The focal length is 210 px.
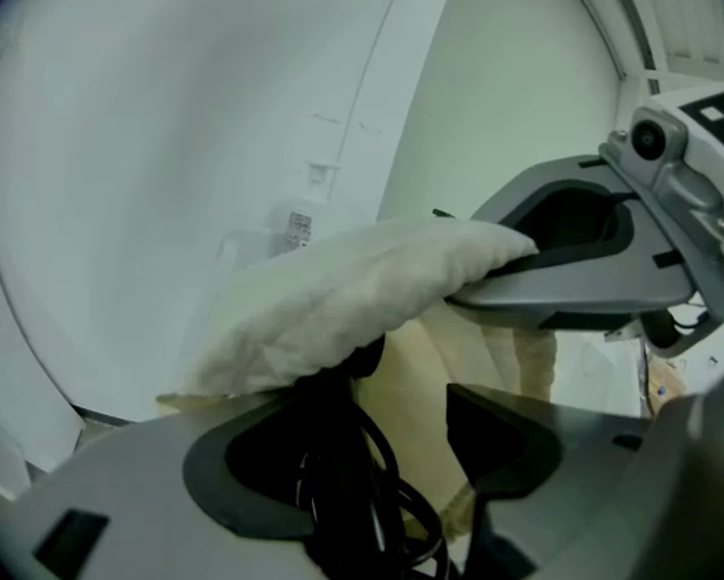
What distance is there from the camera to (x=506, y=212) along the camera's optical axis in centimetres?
8.3

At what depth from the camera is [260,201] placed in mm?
311

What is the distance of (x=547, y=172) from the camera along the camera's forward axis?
7.6 centimetres

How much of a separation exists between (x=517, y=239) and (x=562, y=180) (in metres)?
0.052

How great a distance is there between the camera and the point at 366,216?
375 mm

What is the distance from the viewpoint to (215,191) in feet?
0.927

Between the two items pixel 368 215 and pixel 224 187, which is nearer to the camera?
pixel 224 187

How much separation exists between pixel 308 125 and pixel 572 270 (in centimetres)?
37.1

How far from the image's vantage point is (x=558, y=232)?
8.2cm

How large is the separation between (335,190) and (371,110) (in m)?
0.151

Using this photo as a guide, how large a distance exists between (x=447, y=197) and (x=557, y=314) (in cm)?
59.3

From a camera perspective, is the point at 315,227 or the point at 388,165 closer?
the point at 315,227

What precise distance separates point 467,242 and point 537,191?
59 millimetres

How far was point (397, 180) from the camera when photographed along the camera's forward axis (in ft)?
1.685

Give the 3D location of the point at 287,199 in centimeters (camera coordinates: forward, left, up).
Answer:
(32.1, 12.5, 14.8)

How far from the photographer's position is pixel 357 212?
36.7cm

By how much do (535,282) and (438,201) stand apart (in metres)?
0.569

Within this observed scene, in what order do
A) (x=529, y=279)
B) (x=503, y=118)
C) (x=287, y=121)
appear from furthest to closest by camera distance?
(x=503, y=118) → (x=287, y=121) → (x=529, y=279)

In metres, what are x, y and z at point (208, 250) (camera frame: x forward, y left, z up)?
(0.322, 0.271, 0.067)

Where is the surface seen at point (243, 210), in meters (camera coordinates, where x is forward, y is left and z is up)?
(0.311, 0.197, 0.129)

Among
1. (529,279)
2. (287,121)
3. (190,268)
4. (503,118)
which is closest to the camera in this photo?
(529,279)

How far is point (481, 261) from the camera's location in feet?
0.215

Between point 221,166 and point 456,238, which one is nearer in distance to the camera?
point 456,238
